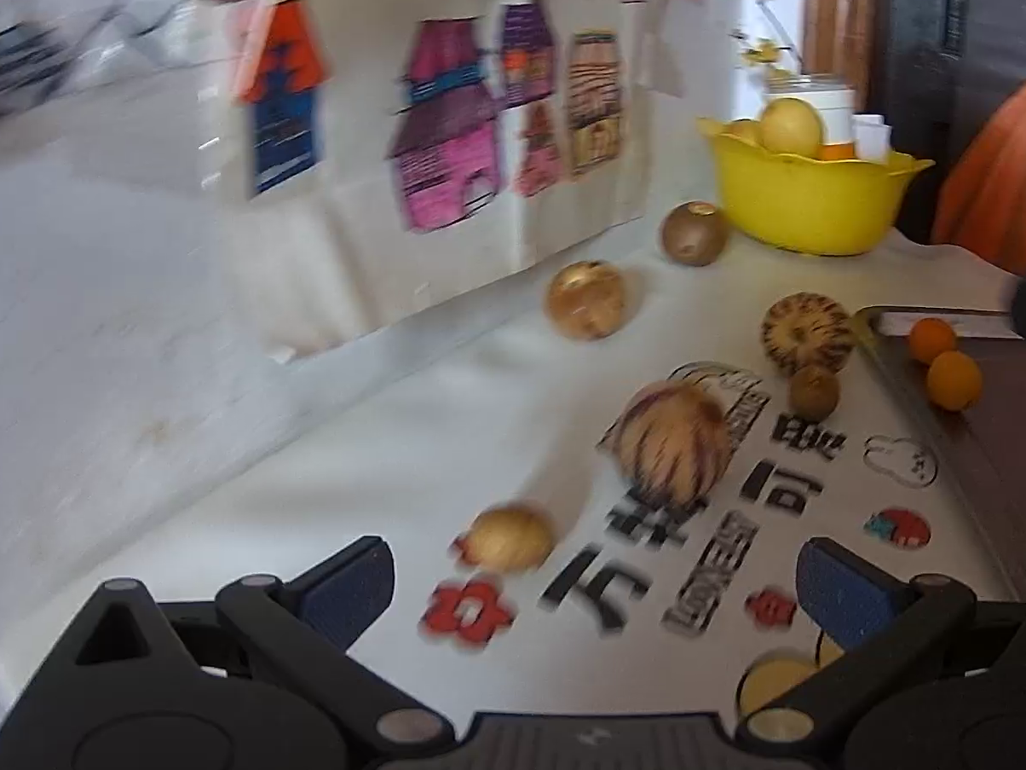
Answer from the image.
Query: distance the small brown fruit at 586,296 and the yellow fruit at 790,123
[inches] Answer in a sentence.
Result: The distance from the small brown fruit at 586,296 to the yellow fruit at 790,123 is 9.2 in.
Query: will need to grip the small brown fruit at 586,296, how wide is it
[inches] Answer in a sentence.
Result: The breadth of the small brown fruit at 586,296 is about 1.8 in.
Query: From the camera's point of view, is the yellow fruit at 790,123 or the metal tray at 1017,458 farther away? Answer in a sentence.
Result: Between the metal tray at 1017,458 and the yellow fruit at 790,123, the one lying at greater depth is the yellow fruit.
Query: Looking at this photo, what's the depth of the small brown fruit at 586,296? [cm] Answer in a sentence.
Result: The range from the camera to the small brown fruit at 586,296 is 36.0 cm.
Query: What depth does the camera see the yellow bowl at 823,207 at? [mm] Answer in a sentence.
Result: The z-distance from the camera to the yellow bowl at 823,207 is 484 mm.
